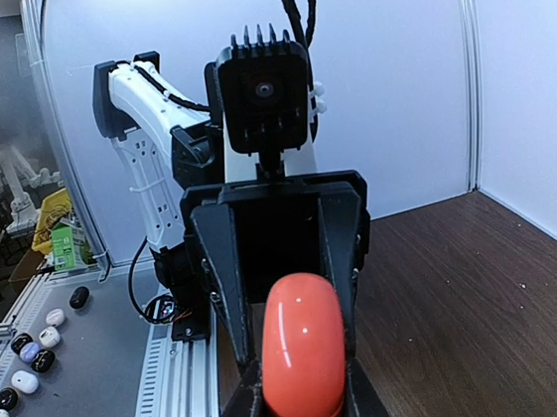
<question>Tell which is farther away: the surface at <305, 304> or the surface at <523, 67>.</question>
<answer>surface at <523, 67></answer>
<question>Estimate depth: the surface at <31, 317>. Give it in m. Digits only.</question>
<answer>0.627</answer>
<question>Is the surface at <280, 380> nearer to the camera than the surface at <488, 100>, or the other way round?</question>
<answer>surface at <280, 380></answer>
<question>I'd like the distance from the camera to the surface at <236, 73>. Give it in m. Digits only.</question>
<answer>0.127</answer>
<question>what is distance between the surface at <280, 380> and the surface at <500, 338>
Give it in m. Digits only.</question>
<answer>0.485</answer>
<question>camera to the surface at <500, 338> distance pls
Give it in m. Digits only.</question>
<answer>0.395</answer>
